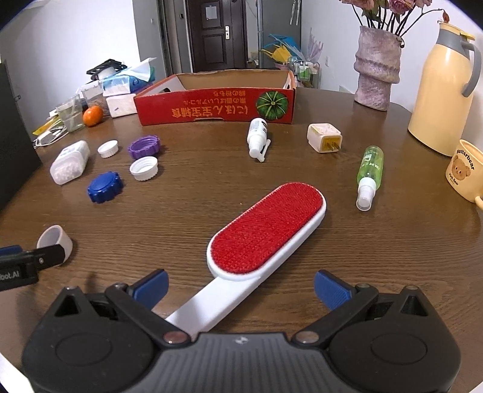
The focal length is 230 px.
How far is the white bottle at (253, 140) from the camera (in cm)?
33.5
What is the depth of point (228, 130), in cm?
38.2
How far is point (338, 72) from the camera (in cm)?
126.9
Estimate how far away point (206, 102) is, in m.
0.382
